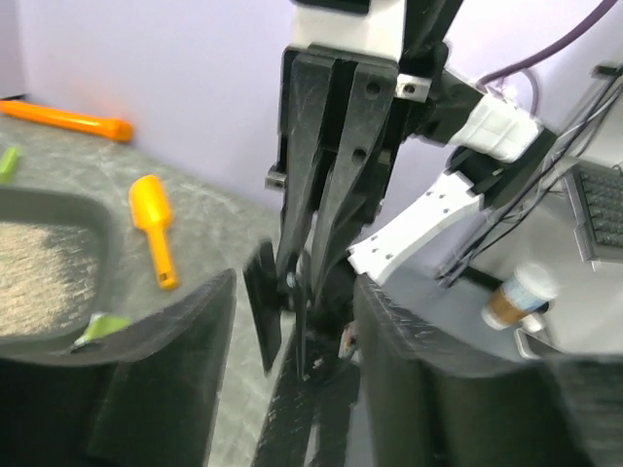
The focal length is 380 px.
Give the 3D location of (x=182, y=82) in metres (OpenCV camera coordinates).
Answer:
(-0.251, -0.302, 0.744)

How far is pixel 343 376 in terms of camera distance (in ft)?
1.93

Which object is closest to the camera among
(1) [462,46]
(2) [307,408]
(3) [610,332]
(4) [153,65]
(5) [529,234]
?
(2) [307,408]

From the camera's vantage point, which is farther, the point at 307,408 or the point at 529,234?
the point at 529,234

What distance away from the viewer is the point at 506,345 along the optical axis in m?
0.78

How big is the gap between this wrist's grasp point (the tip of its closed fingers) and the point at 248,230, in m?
0.62

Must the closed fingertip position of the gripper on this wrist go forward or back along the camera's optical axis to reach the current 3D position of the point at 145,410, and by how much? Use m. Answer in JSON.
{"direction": "back", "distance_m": 0.077}

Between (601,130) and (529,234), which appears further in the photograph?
(529,234)

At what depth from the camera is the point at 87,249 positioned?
1.916 ft

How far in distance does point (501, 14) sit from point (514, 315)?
1.823 ft

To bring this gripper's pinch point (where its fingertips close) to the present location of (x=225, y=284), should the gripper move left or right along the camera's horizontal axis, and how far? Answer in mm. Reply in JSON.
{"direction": "left", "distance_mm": 24}

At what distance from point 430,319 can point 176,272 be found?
1.604 feet

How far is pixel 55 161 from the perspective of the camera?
2.306ft

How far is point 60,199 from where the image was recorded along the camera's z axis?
0.57m

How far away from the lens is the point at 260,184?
0.85 meters

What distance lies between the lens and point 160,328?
0.09 m

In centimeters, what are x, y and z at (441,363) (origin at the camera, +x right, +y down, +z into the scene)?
(2.3, 2.2, 6.6)

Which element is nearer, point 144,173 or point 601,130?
point 601,130

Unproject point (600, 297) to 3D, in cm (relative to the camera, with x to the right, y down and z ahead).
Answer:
(73.1, 15.5, 95.0)

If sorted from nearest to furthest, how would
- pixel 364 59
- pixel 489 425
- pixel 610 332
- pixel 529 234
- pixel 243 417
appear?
pixel 489 425 → pixel 364 59 → pixel 243 417 → pixel 529 234 → pixel 610 332

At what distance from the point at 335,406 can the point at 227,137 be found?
1.826ft

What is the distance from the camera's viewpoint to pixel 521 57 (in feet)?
1.97

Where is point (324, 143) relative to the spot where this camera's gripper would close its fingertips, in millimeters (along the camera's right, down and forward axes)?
(13, -65, 48)

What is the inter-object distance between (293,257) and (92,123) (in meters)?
0.78

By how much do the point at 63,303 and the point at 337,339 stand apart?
1.315 ft

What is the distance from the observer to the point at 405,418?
76 millimetres

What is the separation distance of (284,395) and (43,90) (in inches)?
32.04
